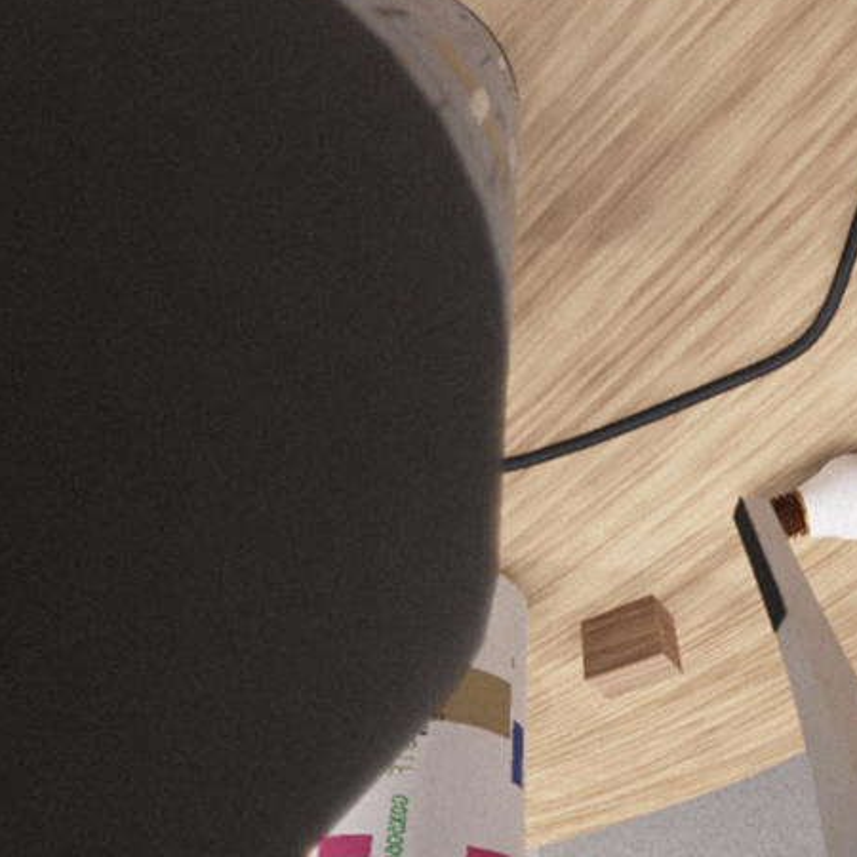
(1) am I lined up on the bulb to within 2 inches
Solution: no
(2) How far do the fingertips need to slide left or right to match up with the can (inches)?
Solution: Estimate: 0.8 inches to the left.
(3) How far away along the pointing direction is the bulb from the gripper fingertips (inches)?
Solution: 1.8 inches along the approach axis.
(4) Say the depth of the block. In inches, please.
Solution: Maybe 8.9 inches.
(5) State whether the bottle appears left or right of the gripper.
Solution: Should be left.
